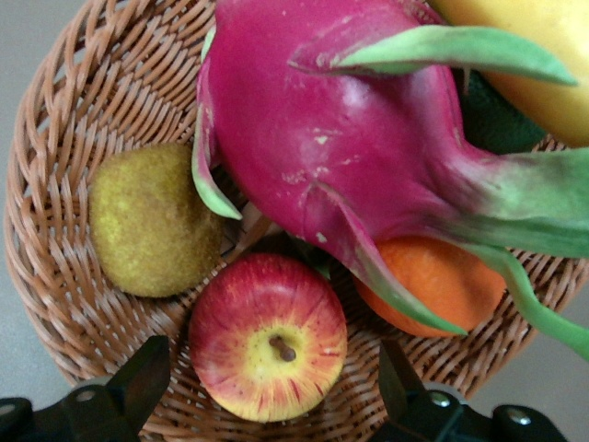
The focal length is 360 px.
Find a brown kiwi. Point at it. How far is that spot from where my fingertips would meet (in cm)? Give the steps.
Where the fingertips would meet: pixel (275, 359), depth ≈ 16.4 cm
Brown kiwi: pixel (152, 222), depth ≈ 14.2 cm
Forward = object depth − fingertip depth = 14.2 − 16.4 = -2.2 cm
Right of the fingertips ≈ -4.8 cm
Down from the fingertips ≈ -6.3 cm
Total distance = √(forward² + right² + down²) = √((-2.2)² + (-4.8)² + (-6.3)²) = 8.2 cm
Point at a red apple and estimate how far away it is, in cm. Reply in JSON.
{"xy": [269, 336], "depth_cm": 14.6}
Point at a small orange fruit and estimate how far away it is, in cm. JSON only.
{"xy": [433, 286], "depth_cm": 14.8}
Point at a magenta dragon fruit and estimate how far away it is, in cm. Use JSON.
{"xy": [340, 138], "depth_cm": 11.1}
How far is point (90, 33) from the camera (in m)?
0.140
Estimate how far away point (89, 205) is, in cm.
14.7
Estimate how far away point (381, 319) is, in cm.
21.1
